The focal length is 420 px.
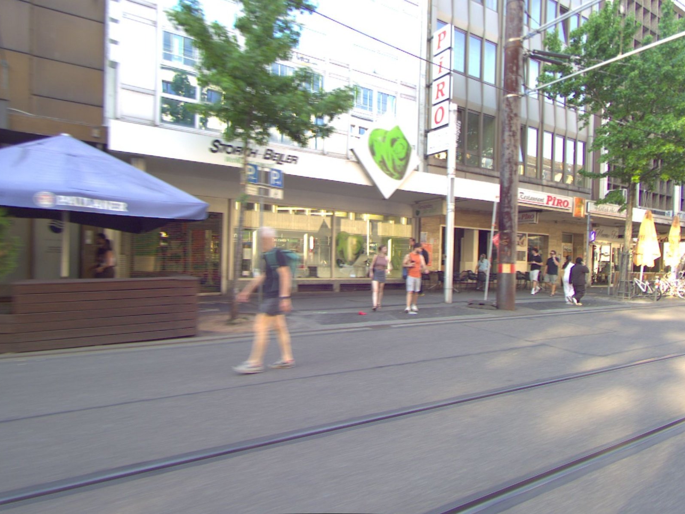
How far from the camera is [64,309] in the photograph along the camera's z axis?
608 cm

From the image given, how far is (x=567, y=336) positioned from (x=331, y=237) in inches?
332

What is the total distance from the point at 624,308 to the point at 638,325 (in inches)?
142

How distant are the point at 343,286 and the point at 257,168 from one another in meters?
6.57

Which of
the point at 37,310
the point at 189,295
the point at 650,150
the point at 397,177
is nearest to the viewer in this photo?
the point at 37,310

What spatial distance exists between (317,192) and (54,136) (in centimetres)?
824

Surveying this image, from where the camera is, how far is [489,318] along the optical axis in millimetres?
9875

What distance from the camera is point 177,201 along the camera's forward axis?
23.8ft

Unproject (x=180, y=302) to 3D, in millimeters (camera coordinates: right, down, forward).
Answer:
(-3033, 812, 7810)

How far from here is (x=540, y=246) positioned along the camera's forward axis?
839 inches

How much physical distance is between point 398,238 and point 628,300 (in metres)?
8.50

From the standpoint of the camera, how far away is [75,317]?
6182mm

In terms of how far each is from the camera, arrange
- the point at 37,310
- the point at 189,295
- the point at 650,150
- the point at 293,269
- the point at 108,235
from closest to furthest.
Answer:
the point at 293,269 < the point at 37,310 < the point at 189,295 < the point at 108,235 < the point at 650,150

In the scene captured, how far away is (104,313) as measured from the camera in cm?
658

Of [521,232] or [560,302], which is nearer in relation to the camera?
[560,302]

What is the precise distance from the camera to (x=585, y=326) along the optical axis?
9580mm

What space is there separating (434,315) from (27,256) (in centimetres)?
1016

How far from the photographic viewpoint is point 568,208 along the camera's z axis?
17.5 meters

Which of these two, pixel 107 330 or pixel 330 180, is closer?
pixel 107 330

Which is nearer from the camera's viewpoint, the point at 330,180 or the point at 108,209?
the point at 108,209

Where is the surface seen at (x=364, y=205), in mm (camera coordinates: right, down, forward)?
(797, -1817, 15559)

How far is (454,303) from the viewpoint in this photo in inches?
478

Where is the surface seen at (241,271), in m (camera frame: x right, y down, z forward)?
(-3.14, 0.42, 13.04)
